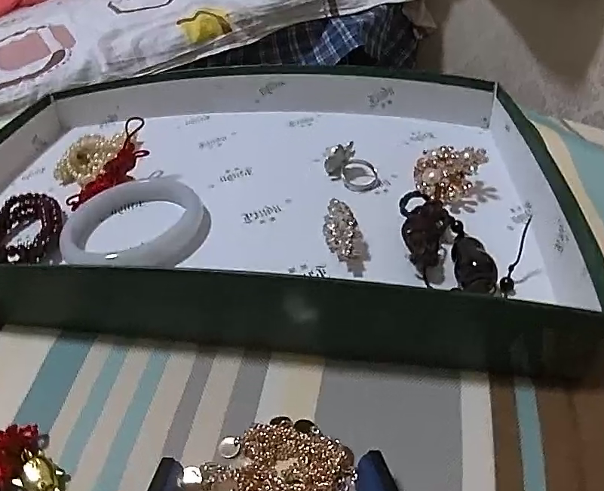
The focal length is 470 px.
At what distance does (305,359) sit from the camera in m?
0.150

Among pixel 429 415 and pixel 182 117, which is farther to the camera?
pixel 182 117

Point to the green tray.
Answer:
[252,311]

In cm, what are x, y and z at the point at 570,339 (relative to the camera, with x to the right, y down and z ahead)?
(8.4, 2.4, 12.5)

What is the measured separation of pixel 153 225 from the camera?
0.213 metres

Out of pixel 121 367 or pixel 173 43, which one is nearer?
pixel 121 367

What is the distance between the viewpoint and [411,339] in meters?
0.137

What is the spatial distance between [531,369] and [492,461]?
0.118ft

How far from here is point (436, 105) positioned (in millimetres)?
293

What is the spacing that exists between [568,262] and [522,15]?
29.45 inches

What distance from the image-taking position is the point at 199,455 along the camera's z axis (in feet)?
0.402

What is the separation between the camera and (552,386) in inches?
5.41

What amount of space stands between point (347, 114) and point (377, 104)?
21mm

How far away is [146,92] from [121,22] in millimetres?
467

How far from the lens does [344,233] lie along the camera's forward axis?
0.624ft

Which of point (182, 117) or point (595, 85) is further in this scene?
point (595, 85)

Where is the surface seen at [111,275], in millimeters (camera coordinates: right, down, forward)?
(-60, 8, 137)

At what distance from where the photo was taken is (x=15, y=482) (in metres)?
0.108
